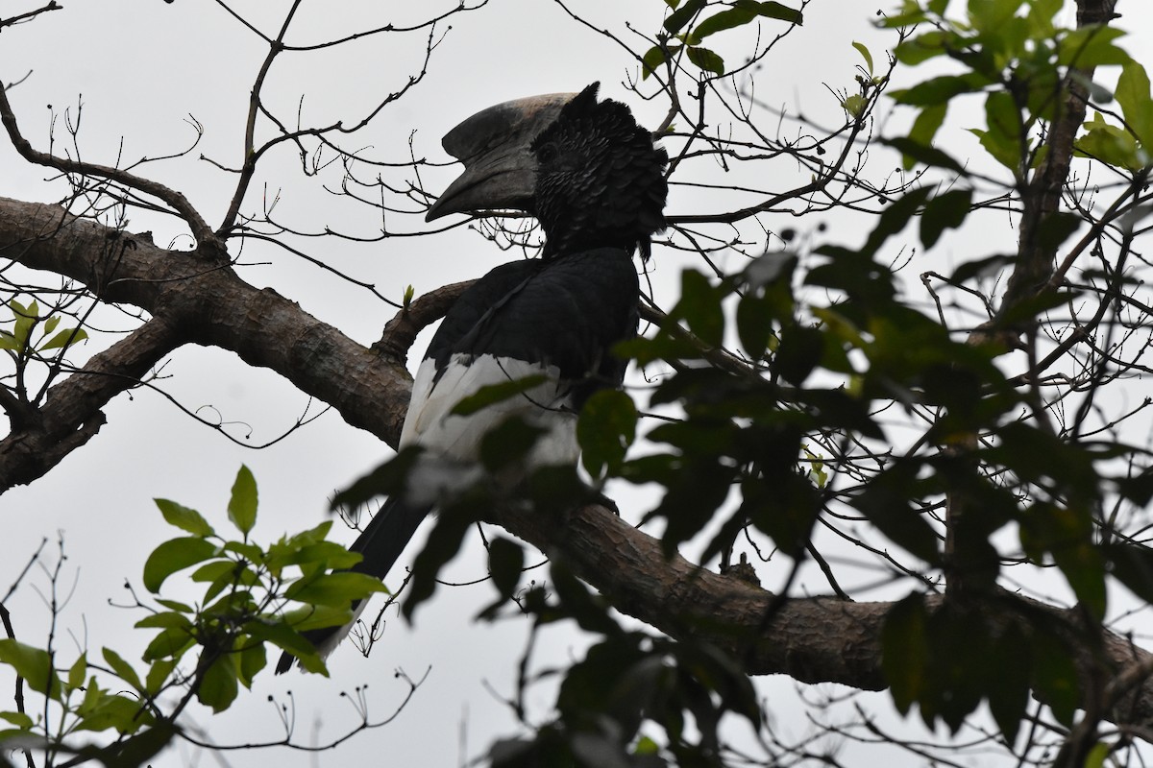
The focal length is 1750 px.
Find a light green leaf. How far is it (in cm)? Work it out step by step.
Pixel: (334, 588)
Edge pixels: (284, 593), (382, 585)
Apparent size = sqrt((382 - 284)^2 + (593 - 585)^2) = 98 px
Physical size: about 8.0 cm
Distance = focal length * physical size / apparent size = 1750 * 8.0 / 98 = 142.9 cm
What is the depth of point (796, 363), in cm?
107.7
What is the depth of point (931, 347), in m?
1.051
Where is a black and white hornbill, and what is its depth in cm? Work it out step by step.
Pixel: (530, 295)
Edge pixels: (323, 654), (613, 102)
Apparent size = sqrt((613 - 323)^2 + (654 - 102)^2) = 624 px
Physical size: about 73.8 cm
Distance = focal length * physical size / apparent size = 1750 * 73.8 / 624 = 207.0 cm
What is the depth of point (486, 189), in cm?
234.3
